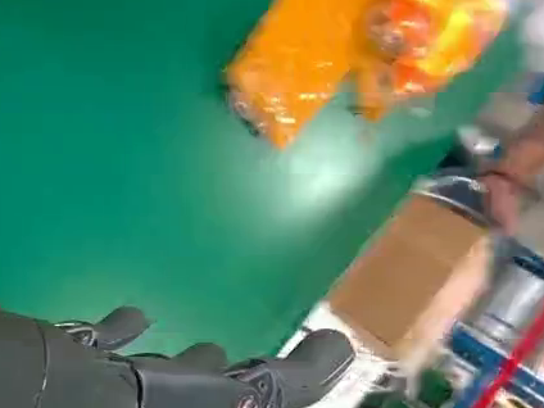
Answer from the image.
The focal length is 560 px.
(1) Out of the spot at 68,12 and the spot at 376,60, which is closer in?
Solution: the spot at 68,12
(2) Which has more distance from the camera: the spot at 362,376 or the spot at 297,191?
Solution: the spot at 362,376
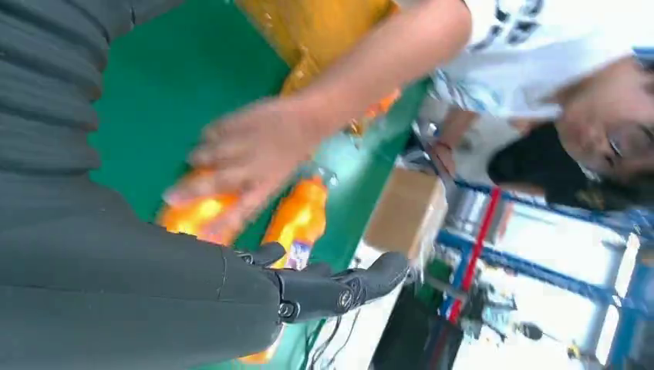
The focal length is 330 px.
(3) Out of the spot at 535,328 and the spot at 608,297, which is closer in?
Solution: the spot at 608,297
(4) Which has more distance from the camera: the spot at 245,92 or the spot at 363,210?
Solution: the spot at 363,210
